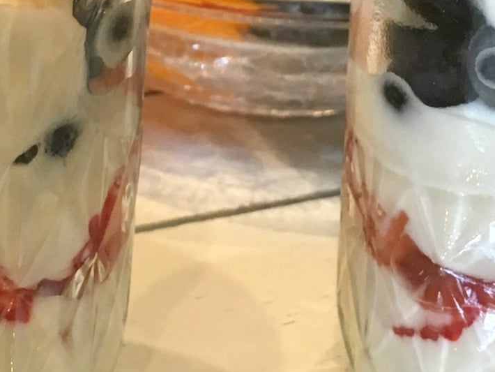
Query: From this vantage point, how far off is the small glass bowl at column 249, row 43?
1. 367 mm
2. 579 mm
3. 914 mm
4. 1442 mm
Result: 1
